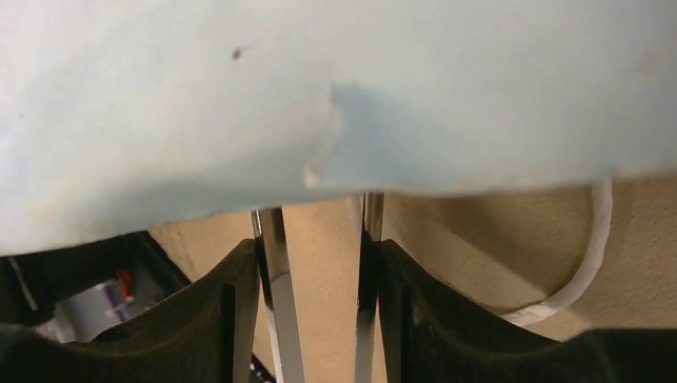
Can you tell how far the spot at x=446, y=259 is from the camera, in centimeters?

15.9 centimeters

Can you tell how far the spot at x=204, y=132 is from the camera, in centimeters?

13.0 centimeters

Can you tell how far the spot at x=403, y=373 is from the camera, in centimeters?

9.6 centimeters

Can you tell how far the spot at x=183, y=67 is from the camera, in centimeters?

13.1 centimeters

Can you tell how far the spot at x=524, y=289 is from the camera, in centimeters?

14.2 centimeters

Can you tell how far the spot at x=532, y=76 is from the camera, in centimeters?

10.5 centimeters

